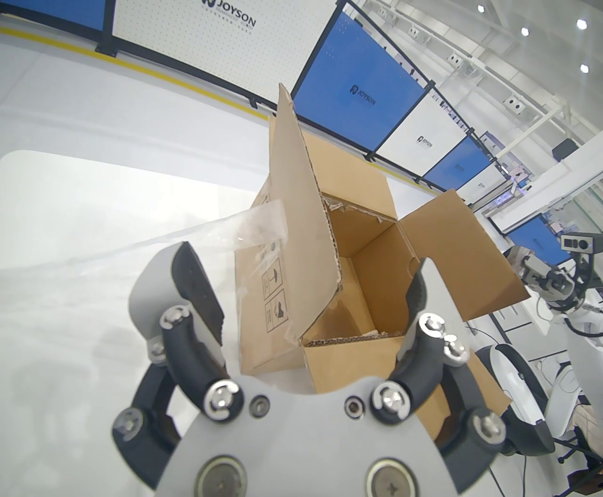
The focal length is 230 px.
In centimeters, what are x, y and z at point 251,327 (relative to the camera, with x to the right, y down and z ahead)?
(-7.2, 10.2, 28.8)

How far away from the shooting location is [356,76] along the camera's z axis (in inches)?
89.48

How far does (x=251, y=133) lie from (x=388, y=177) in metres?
2.090

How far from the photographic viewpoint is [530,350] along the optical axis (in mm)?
2213

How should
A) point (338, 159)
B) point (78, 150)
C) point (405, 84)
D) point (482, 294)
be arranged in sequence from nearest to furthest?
point (482, 294), point (338, 159), point (78, 150), point (405, 84)

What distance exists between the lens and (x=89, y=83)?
123.2 cm

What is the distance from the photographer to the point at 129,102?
1338 mm

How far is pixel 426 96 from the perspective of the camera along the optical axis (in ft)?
8.681

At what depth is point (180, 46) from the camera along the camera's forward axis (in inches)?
64.90

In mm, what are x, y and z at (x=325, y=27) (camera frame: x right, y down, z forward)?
(153, -1906, 1830)

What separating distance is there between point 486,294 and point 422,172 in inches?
159.73

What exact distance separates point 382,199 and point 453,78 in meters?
6.063

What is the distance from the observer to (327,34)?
188.1 centimetres

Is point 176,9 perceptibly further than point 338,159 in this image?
Yes

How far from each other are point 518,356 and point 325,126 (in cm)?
280.8

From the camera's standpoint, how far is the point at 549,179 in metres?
4.700

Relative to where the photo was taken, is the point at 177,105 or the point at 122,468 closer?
the point at 122,468

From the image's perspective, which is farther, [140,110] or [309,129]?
[309,129]

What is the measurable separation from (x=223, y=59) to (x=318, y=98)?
0.980 meters

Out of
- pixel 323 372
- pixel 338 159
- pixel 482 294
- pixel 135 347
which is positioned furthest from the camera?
pixel 338 159

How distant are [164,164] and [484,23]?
7.099 meters

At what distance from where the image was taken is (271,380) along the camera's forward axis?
313 millimetres

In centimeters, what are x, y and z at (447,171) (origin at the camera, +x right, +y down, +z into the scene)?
(249.7, -137.8, 393.4)
